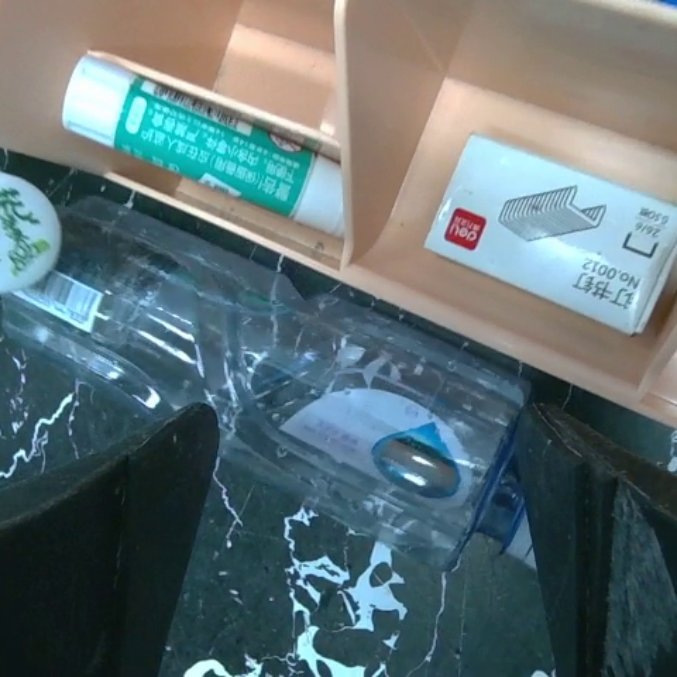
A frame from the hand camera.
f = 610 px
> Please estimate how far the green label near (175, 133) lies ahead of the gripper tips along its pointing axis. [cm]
Approximately 5.6 centimeters.
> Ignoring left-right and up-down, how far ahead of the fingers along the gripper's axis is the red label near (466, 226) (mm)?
About 34 millimeters.
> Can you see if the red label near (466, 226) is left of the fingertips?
No.
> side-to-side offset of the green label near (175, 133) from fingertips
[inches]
Approximately 1.8 inches to the left.
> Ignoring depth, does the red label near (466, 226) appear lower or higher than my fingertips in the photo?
In the photo, the red label near (466, 226) appears higher than the fingertips.
